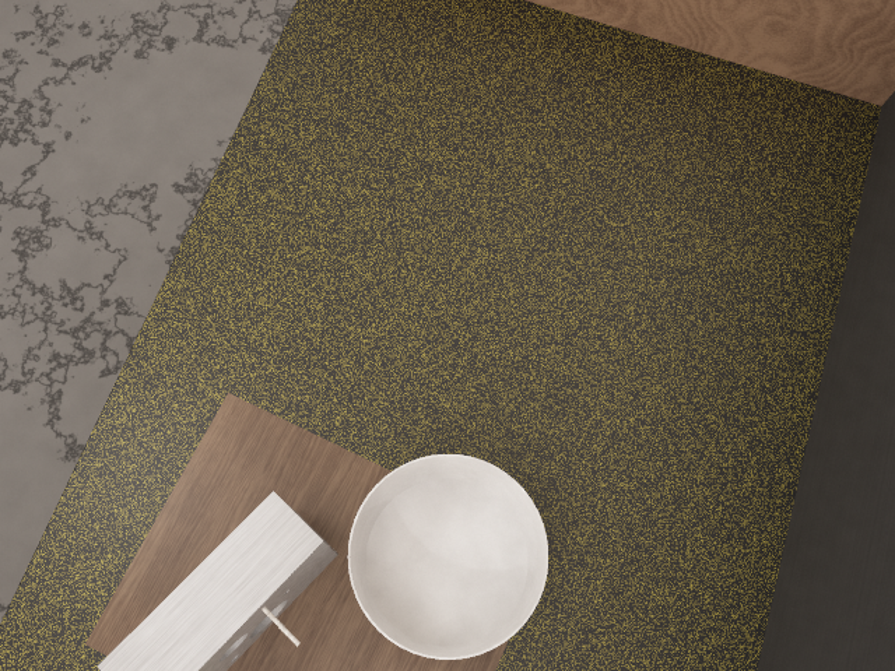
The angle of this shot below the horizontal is 72°.
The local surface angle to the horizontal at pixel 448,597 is 0°.
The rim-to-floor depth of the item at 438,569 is 9 centimetres.
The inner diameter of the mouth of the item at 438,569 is 20 centimetres.
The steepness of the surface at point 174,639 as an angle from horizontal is 0°.
